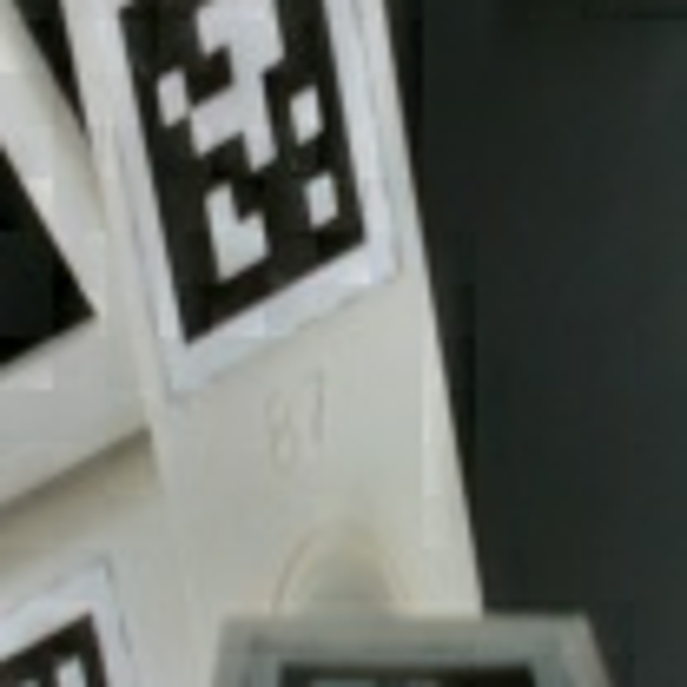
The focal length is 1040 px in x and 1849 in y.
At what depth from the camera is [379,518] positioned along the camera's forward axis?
0.368ft

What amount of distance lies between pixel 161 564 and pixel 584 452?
0.121m

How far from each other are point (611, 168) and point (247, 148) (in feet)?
0.383

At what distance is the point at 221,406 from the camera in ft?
0.362

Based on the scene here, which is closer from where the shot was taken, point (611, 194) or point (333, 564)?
point (333, 564)

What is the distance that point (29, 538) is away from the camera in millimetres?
115

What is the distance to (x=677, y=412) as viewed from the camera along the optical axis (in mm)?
212

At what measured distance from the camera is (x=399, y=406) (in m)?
0.111

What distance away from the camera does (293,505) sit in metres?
0.111

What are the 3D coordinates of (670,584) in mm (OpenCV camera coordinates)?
(67, 28, 215)

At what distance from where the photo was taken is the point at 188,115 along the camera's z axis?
4.26 inches

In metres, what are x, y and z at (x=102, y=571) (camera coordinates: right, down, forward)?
(-0.026, 0.014, 0.112)

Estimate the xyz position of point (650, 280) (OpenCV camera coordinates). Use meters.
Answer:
(0.061, -0.007, 0.209)

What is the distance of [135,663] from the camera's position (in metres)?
0.113

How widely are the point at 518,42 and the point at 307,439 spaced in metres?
0.108

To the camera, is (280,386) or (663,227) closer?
(280,386)

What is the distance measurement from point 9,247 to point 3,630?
0.101 m

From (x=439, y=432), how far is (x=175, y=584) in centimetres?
3.0

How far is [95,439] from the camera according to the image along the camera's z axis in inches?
4.71

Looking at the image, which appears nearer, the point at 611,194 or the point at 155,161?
the point at 155,161

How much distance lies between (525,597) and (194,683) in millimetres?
114
